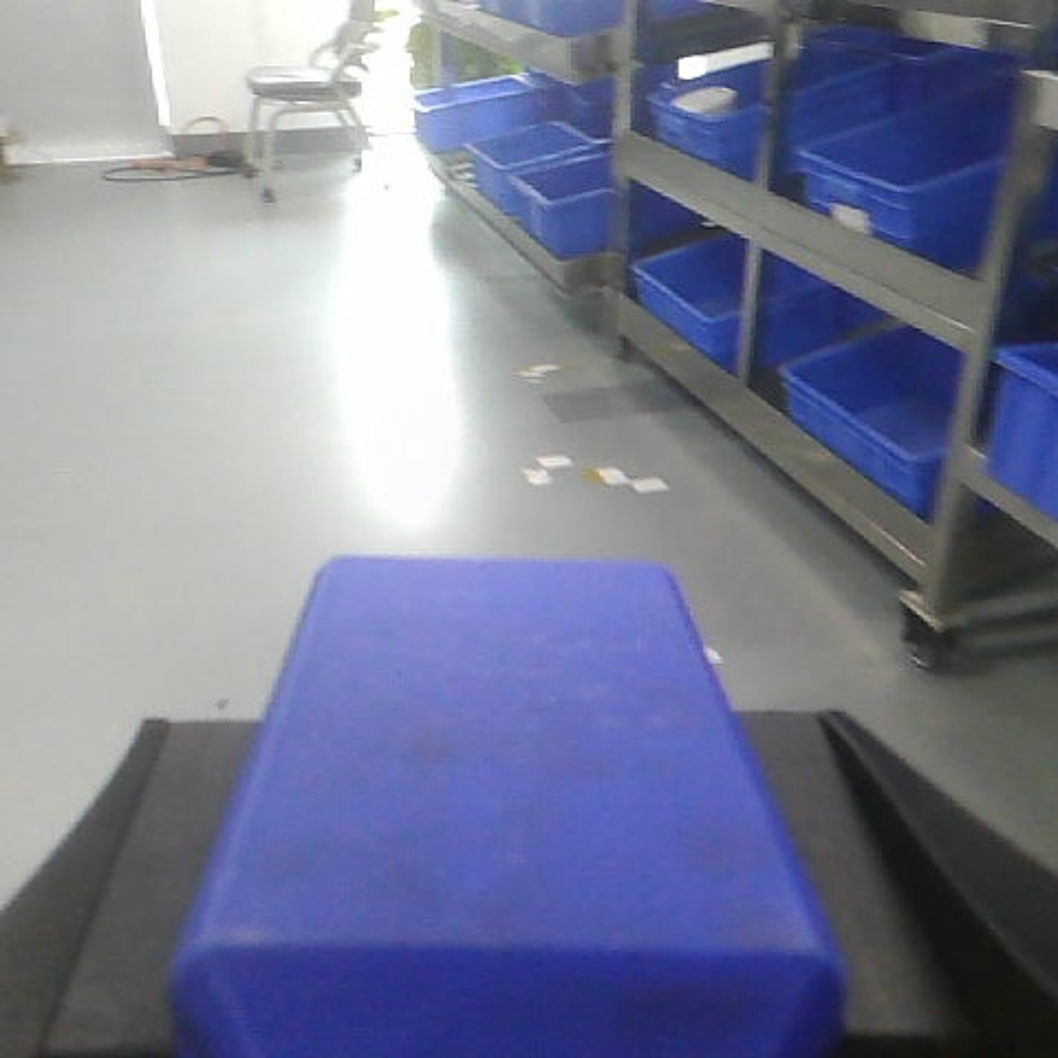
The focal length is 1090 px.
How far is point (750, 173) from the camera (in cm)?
206.6
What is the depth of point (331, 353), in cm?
294.8
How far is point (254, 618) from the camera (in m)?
1.878
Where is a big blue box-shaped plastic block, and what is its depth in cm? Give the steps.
Position in the image: (501, 843)
Opposite edges: (232, 808), (774, 808)
Size in pixels = 774 - 232 = 542 px
True size ≈ 4.1 cm
Distance = focal length · true size / size in pixels = 1090 · 4.1 / 542 = 8.2 cm
